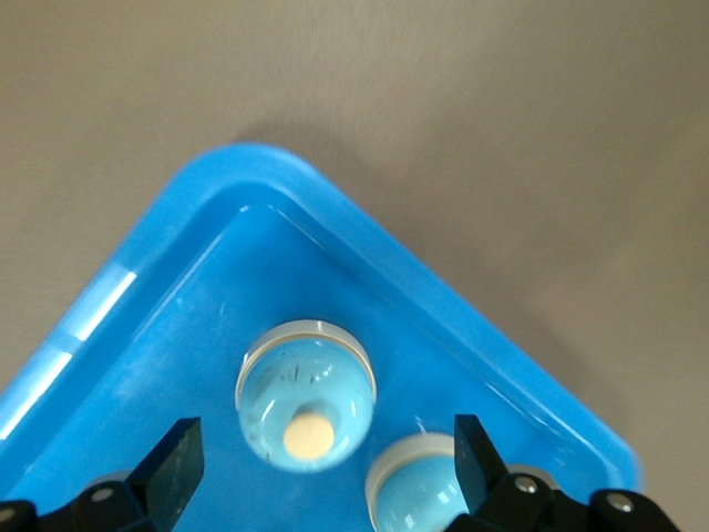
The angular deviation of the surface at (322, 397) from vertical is 61 degrees.
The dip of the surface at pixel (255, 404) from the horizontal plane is 47 degrees.
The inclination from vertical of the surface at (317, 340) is 12 degrees.
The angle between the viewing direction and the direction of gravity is 15 degrees.
